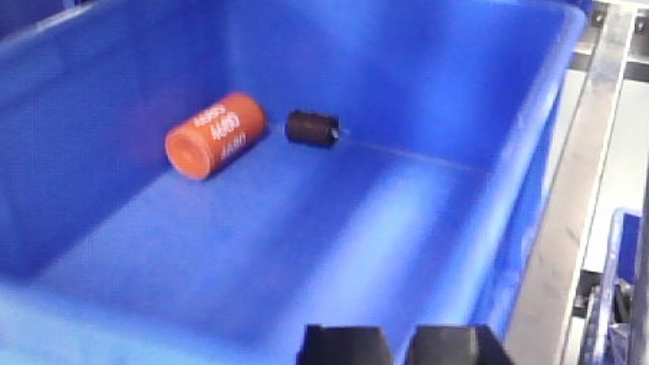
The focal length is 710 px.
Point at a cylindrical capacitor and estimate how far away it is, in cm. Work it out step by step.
Location: (201, 144)
Edges: (200, 112), (231, 158)
Apparent size = sqrt((231 - 200)^2 + (158 - 112)^2) = 55 px
Real size: about 4.6 cm
Distance = focal length * real size / apparent size = 710 * 4.6 / 55 = 59.4 cm
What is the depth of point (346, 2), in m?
0.604
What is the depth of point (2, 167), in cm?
44.3
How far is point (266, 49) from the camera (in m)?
0.650
